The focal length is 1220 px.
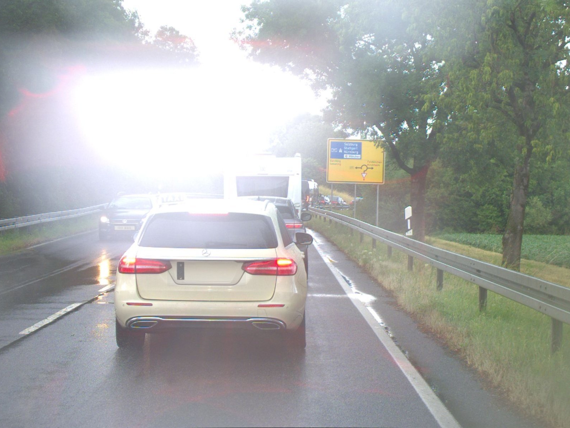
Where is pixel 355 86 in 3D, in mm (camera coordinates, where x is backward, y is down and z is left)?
(-44071, -4560, -2558)

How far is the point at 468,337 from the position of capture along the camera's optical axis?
12.6m

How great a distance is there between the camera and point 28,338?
42.8ft

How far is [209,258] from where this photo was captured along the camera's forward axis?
10.8 m

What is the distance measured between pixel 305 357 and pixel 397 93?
3270cm

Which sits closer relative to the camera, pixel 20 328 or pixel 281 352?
pixel 281 352

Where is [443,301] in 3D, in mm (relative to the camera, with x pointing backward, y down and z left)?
(-16279, 1160, -2115)

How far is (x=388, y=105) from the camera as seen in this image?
4314cm

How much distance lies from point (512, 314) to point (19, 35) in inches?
1003

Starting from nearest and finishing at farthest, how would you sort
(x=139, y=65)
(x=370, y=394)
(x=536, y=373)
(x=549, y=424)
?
(x=549, y=424) < (x=370, y=394) < (x=536, y=373) < (x=139, y=65)

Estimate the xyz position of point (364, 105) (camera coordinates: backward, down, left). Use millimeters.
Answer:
(-43323, -3825, -2842)

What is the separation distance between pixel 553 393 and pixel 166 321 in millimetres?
3532

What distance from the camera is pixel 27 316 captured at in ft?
50.9

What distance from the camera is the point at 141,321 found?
1079 cm

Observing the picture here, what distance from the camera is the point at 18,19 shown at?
35.6m

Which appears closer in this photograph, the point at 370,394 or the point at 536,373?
the point at 370,394

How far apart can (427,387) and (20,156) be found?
125 ft

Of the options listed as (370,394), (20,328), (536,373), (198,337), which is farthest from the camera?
(20,328)

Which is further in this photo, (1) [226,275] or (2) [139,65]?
(2) [139,65]

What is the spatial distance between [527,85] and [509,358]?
19601 millimetres

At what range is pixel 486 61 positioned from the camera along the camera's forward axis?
28549mm

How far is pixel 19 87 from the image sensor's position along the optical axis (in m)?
37.0

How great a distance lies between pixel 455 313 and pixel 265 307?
14.7 ft
